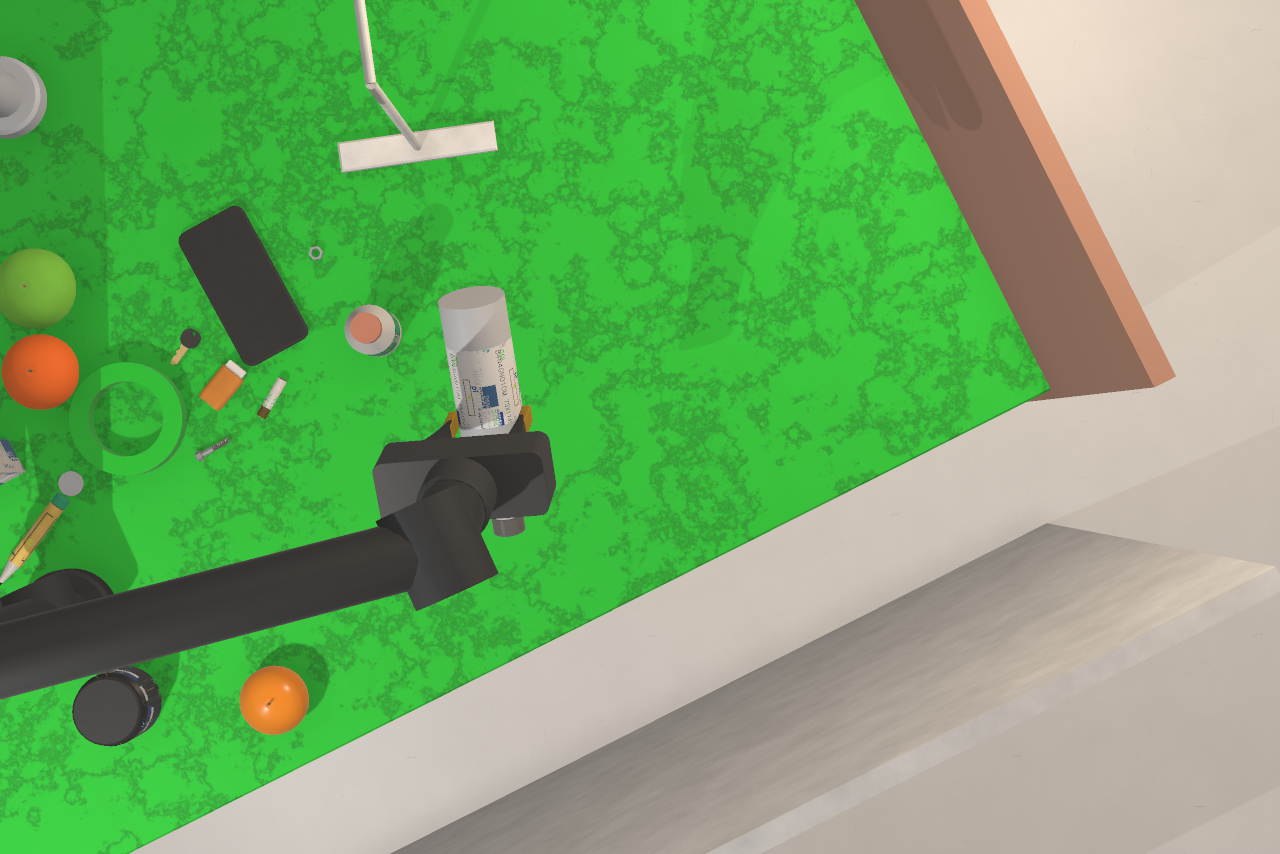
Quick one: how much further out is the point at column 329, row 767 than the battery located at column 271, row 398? 0.6 metres
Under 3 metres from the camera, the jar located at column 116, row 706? yes
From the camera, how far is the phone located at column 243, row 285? 2.4 metres
